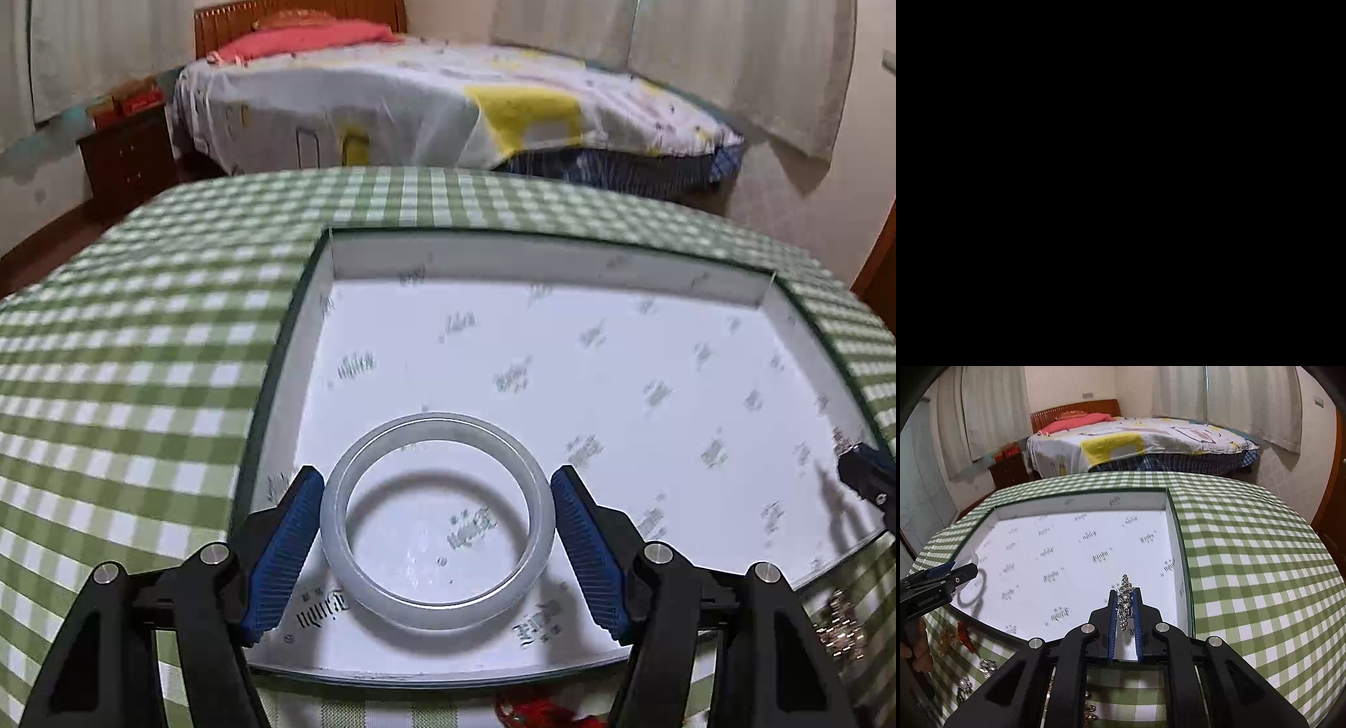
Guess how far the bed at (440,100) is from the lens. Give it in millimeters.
~419 mm
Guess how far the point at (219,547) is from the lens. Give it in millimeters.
~69 mm
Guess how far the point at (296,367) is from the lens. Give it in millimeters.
~165 mm
